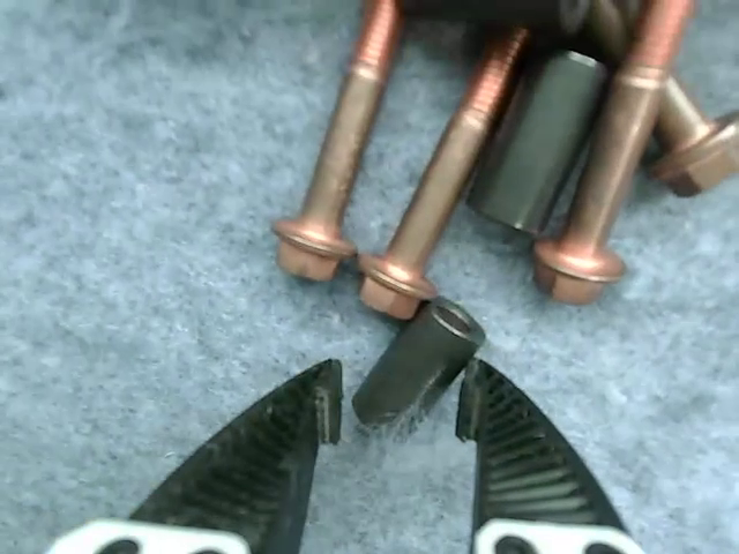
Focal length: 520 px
Input: How wide is the loose dark sleeve, for grasping purposes? (in millimeters) Digits only.
Output: 16
Input: How long is the loose dark sleeve physically? (in millimeters) Digits only.
Output: 35
Input: What's the range from the camera to the loose dark sleeve? (in millimeters) Digits only.
Output: 113
